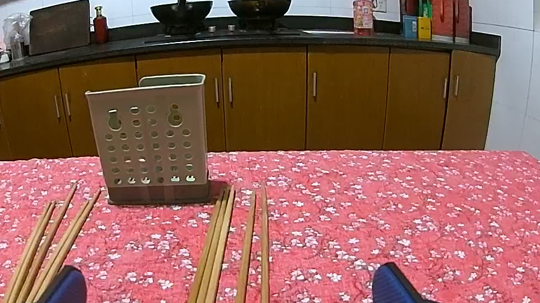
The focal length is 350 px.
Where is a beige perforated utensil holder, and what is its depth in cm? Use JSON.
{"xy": [150, 127], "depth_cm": 36.9}
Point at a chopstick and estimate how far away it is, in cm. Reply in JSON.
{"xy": [212, 226], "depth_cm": 35.3}
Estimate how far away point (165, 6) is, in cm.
148.4
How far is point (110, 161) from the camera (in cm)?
38.9
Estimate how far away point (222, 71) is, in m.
1.444
